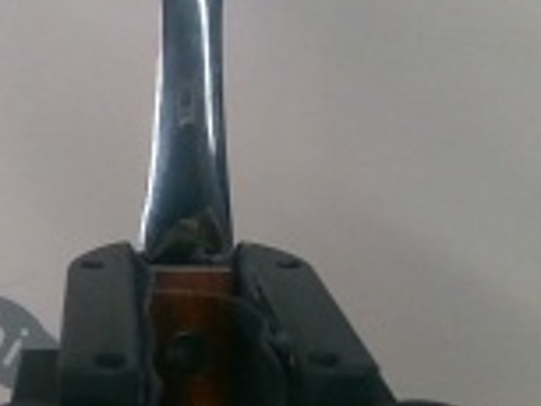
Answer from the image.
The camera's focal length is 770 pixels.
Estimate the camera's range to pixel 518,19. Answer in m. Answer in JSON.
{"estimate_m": 0.199}
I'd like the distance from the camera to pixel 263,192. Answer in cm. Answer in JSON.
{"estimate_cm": 19.1}
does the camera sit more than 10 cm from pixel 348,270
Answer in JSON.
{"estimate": true}
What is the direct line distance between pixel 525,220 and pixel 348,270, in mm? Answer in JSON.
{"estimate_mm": 42}
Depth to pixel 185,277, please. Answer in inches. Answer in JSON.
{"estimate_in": 3.6}
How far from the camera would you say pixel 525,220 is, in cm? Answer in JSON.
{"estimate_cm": 19.3}
